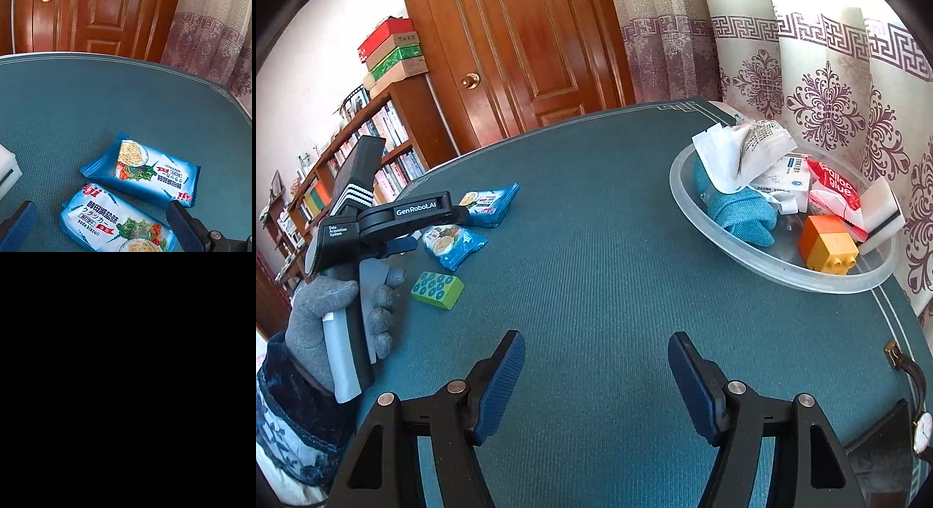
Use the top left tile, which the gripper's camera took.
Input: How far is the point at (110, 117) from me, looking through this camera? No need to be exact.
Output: Approximately 8 in
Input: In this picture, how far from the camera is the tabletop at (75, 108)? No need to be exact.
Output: Approximately 8 in
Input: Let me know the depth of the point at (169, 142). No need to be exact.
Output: Approximately 8 in
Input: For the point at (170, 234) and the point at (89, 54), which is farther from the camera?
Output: The point at (89, 54)
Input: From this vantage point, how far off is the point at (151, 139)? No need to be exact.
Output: Approximately 7 in
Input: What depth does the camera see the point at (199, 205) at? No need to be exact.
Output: Approximately 6 in
